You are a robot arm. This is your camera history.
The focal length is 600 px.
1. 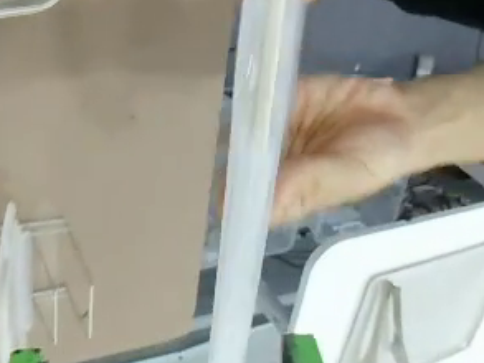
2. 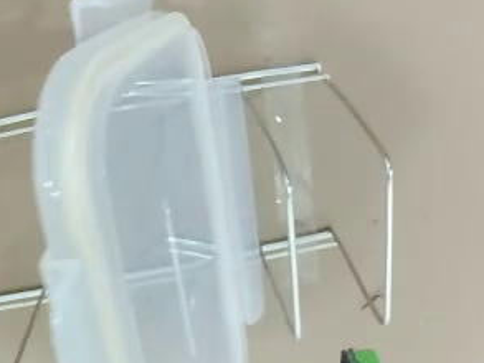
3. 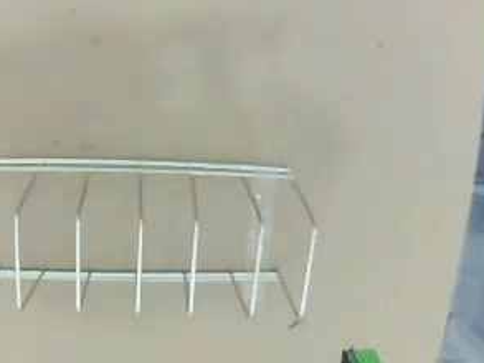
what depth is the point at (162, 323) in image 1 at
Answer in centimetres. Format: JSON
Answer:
{"result_cm": 68.7}
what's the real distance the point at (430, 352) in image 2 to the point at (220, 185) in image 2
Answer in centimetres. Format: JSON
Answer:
{"result_cm": 16.7}
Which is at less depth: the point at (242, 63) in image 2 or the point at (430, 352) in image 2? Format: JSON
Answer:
{"result": "point at (242, 63) in image 2"}
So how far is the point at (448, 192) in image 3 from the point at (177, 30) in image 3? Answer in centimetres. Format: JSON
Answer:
{"result_cm": 24.7}
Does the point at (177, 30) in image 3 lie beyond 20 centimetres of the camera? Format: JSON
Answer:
{"result": true}
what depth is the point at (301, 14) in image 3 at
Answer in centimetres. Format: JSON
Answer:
{"result_cm": 42.5}
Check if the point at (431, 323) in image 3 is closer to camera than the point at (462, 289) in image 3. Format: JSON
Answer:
{"result": true}
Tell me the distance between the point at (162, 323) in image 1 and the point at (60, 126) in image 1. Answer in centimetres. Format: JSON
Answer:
{"result_cm": 28.6}
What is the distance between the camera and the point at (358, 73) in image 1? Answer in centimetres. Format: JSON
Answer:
{"result_cm": 174.6}
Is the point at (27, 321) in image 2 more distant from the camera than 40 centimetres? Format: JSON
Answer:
{"result": false}
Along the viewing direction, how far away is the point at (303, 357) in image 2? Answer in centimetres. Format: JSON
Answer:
{"result_cm": 32.5}
